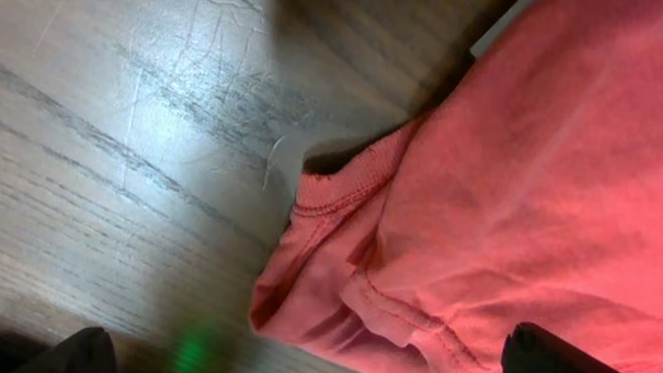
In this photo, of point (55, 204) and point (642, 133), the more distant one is point (55, 204).
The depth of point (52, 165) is 0.180 m.
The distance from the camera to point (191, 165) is 0.182 m.
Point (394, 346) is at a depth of 0.201 m.
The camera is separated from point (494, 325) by 0.195 m.
